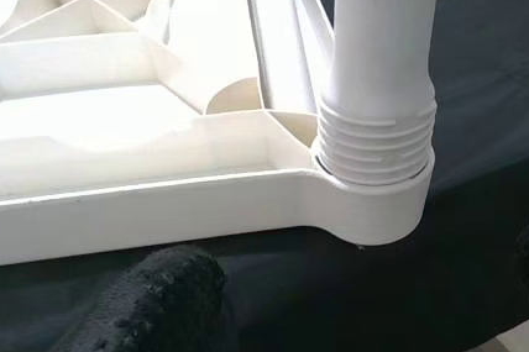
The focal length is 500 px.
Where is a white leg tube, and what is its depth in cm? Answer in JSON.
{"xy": [378, 98], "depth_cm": 18.6}
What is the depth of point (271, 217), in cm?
22.6
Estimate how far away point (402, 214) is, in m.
0.226
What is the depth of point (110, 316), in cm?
6.9
